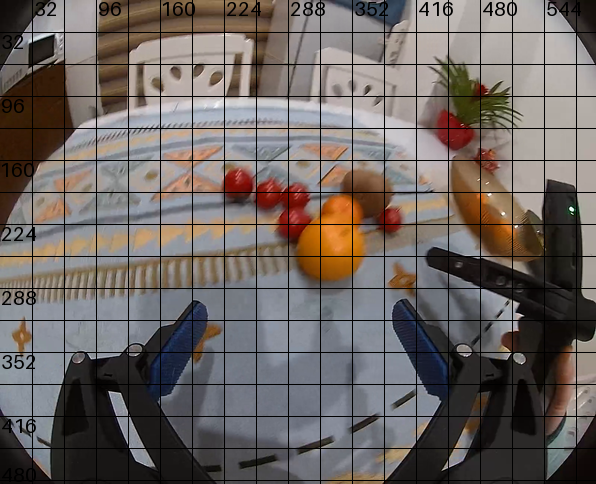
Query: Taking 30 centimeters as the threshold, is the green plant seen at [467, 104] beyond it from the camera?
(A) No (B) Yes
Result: B
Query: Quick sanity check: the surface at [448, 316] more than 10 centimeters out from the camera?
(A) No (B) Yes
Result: B
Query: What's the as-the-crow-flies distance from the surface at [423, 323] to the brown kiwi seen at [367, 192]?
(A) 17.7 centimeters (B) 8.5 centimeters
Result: A
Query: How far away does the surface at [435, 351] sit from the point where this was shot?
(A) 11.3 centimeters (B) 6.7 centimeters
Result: B
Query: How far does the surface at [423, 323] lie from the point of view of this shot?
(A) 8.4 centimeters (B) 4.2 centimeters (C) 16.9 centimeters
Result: A
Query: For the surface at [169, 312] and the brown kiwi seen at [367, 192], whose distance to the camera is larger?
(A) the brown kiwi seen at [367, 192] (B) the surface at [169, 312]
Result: A
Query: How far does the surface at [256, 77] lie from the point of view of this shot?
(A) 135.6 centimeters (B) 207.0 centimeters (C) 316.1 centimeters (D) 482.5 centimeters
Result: A
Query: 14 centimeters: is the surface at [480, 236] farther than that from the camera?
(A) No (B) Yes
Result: B
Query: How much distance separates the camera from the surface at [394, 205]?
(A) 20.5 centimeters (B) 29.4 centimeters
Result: B
